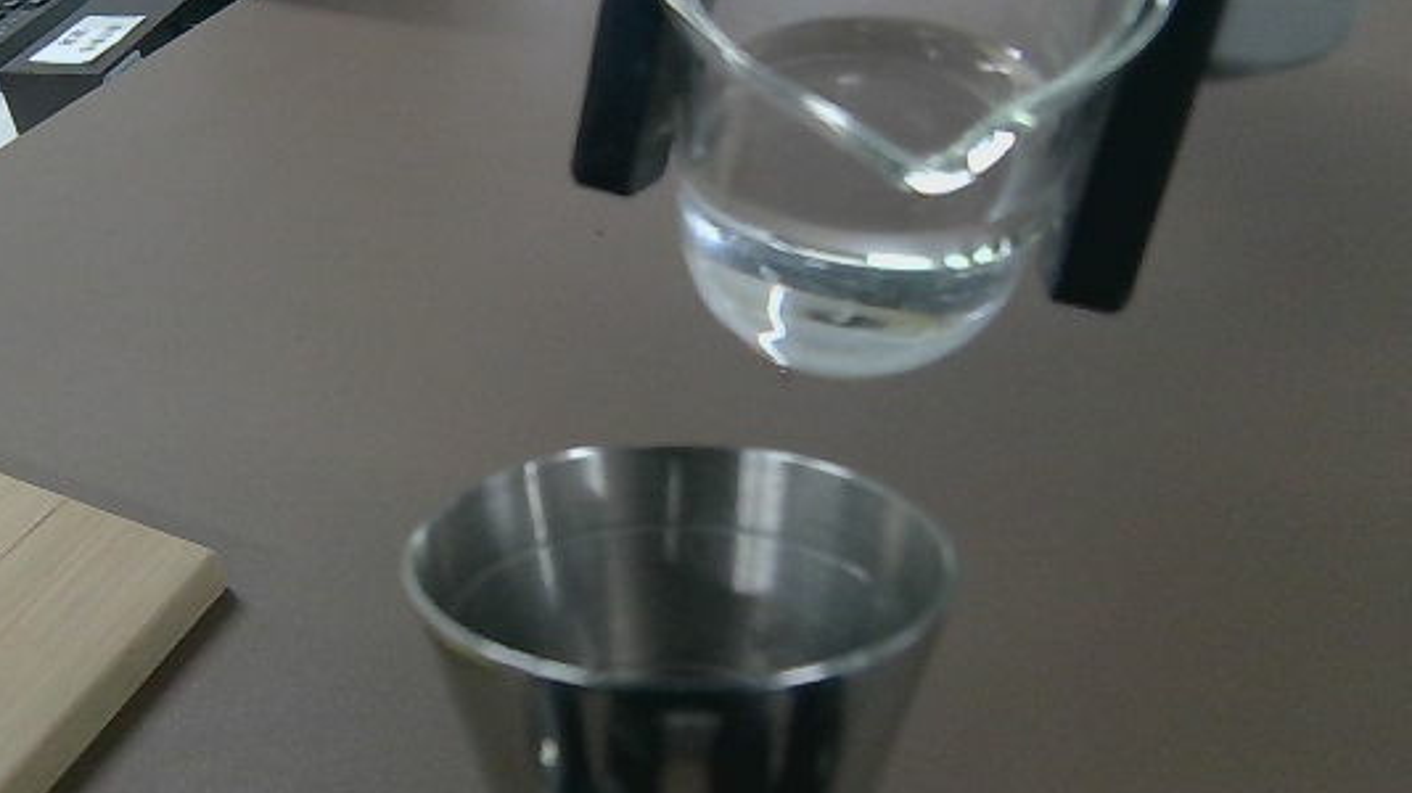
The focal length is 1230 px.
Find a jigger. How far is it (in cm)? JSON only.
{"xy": [686, 635], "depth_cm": 13.0}
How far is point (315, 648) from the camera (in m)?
0.37
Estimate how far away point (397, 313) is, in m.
0.51
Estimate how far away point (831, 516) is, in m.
0.12
